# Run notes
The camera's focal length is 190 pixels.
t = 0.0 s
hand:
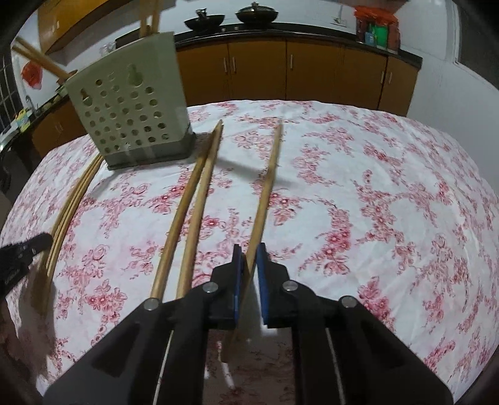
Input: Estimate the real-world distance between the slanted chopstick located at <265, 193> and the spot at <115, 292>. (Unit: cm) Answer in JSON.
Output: {"answer_cm": 15}
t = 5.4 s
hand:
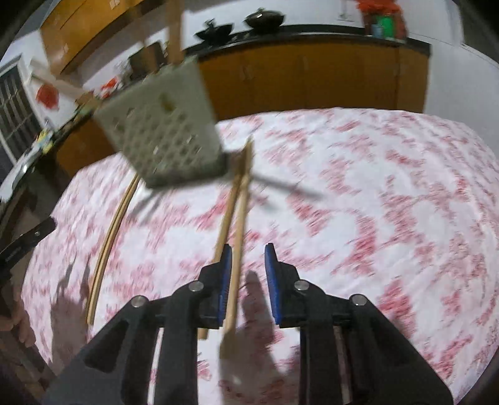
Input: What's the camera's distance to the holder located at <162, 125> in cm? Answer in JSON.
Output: {"answer_cm": 18}
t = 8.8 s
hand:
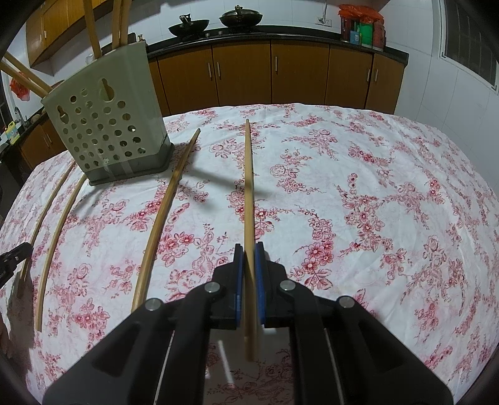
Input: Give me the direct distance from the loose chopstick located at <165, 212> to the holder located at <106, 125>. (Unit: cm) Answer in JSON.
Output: {"answer_cm": 11}
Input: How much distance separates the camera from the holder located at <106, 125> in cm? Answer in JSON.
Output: {"answer_cm": 14}
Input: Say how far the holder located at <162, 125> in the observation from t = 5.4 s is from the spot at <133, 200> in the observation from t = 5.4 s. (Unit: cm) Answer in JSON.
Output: {"answer_cm": 13}
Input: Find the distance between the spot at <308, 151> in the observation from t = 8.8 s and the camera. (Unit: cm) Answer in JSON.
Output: {"answer_cm": 21}
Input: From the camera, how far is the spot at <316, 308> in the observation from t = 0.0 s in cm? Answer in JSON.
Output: {"answer_cm": 6}
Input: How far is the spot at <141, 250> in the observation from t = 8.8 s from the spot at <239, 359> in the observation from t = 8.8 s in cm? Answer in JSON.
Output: {"answer_cm": 11}
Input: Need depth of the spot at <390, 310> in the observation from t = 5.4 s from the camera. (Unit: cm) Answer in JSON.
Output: {"answer_cm": 10}
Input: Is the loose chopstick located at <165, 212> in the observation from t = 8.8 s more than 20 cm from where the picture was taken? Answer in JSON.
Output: {"answer": false}
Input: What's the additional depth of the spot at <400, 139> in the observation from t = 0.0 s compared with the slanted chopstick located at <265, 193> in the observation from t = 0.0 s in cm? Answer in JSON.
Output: {"answer_cm": 7}
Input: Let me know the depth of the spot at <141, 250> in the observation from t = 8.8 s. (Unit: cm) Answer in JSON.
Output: {"answer_cm": 14}
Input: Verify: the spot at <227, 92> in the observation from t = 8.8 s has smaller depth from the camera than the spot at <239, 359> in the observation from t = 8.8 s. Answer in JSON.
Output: {"answer": false}
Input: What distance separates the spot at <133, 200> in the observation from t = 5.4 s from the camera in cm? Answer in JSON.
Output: {"answer_cm": 25}
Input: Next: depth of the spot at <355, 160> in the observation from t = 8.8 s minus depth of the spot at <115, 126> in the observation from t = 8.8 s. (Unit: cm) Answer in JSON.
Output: {"answer_cm": 5}
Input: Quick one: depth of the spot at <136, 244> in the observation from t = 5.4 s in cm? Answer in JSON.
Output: {"answer_cm": 19}
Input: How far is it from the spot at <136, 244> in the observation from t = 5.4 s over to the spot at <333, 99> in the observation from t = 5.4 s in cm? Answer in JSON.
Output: {"answer_cm": 147}
